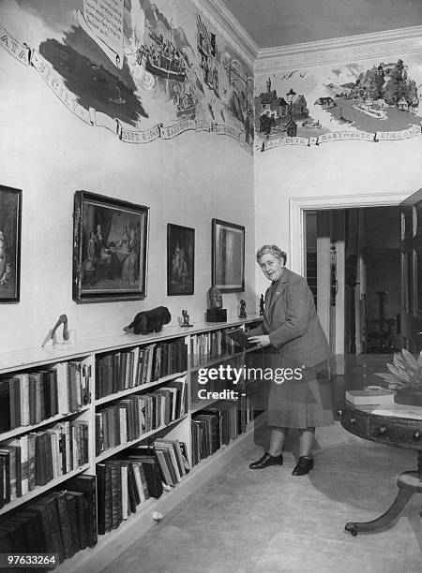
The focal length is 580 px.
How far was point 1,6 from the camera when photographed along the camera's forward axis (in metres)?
3.15

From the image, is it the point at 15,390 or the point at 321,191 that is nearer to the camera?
the point at 15,390

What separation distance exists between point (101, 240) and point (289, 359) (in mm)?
1972

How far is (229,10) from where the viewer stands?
5965 mm

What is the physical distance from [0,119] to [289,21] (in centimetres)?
415

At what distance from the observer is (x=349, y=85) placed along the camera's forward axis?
6.71 m

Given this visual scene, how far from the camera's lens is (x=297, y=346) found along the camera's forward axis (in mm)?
4910

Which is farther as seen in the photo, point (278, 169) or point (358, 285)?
point (358, 285)

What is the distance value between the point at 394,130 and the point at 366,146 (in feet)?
1.12

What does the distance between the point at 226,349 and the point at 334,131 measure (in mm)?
3074

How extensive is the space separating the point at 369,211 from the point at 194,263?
743 centimetres

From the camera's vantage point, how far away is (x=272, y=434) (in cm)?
515

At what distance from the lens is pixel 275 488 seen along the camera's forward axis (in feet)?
15.1

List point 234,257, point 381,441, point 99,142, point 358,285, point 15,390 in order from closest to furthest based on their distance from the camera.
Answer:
point 15,390
point 381,441
point 99,142
point 234,257
point 358,285

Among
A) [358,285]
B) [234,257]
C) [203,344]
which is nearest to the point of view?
[203,344]

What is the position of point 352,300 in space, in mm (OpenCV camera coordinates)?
(2588, 249, 10594)

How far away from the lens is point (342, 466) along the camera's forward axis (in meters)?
5.12

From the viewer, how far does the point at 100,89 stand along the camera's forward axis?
399 centimetres

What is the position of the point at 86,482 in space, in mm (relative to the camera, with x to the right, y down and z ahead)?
(-688, 1089, 3201)

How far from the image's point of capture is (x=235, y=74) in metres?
6.53

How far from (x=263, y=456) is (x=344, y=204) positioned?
122 inches

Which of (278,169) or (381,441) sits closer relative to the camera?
(381,441)

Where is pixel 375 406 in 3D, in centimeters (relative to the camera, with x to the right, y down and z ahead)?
(99, 73, 349)
